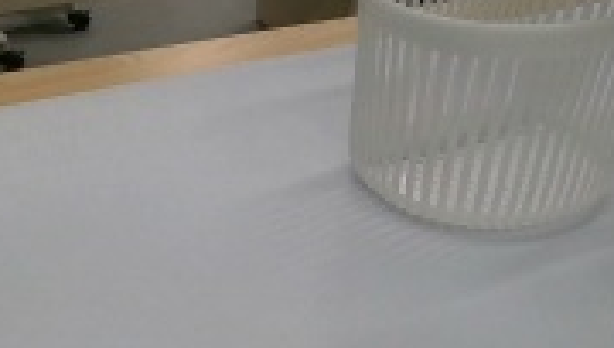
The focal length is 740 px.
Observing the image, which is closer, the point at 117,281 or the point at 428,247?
the point at 117,281

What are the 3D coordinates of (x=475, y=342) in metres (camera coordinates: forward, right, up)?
(0.268, 0.058, -0.060)

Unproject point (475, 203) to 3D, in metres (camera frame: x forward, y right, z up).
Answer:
(0.316, 0.068, -0.012)

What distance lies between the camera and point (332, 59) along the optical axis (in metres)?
0.485

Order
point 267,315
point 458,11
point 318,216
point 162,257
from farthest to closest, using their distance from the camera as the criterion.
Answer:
point 458,11 > point 318,216 > point 162,257 > point 267,315

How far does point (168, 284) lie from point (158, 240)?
30 mm

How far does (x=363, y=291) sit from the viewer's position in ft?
0.943

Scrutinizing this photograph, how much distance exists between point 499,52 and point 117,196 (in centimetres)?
17.3

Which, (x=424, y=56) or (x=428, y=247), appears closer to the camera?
(x=424, y=56)

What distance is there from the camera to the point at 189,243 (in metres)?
0.305

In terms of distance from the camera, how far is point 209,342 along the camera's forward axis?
0.840 ft

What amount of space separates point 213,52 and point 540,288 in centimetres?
31.5

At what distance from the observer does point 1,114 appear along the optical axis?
394 millimetres

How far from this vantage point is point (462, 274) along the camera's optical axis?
0.301m

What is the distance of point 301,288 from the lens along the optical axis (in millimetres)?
286

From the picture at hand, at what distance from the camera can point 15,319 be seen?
257mm

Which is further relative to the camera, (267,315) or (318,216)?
(318,216)

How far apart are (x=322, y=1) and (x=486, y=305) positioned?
5.387 ft

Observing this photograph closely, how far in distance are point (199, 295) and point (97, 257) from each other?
48 mm

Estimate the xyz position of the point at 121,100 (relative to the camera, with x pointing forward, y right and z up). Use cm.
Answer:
(41.6, -10.7, 4.2)

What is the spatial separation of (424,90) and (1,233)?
0.184 metres

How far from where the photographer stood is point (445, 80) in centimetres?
29.3

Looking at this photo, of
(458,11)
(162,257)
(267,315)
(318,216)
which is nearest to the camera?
(267,315)
